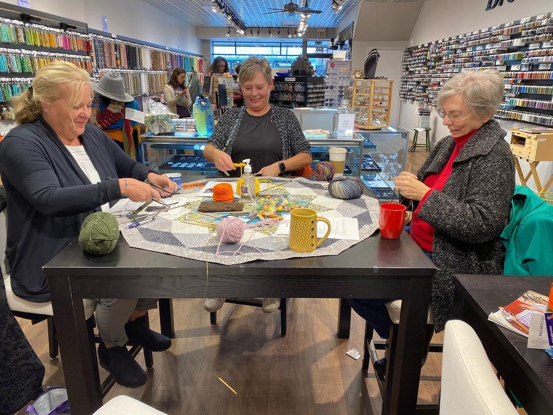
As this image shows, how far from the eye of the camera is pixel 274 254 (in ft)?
4.18

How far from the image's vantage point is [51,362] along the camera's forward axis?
2.11 meters

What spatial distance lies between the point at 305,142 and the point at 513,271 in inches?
61.9

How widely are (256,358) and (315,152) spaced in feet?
6.68

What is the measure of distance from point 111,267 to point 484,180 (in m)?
1.37

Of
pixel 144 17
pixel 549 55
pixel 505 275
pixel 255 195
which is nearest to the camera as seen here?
pixel 505 275

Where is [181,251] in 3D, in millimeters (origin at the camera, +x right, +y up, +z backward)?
(-313, -144, -1291)

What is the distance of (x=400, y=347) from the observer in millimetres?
1355

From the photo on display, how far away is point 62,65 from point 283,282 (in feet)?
4.17

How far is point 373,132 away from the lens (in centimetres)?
392

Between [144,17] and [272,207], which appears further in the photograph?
[144,17]

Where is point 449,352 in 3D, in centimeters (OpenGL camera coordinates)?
(31, -26, -71)

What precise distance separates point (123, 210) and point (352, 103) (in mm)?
3212

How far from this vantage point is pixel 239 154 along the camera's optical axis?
104 inches

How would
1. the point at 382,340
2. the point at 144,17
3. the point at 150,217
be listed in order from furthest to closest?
the point at 144,17 > the point at 382,340 > the point at 150,217

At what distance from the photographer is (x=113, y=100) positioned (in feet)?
11.6

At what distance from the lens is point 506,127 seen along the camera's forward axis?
5812mm

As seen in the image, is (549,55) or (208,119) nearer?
(208,119)

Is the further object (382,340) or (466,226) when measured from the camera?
(382,340)

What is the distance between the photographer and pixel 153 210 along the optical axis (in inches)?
66.2

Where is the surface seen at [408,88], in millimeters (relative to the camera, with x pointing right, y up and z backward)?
(3672, 3288, -10852)

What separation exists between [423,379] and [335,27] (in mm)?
16474

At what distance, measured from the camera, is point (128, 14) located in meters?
8.95
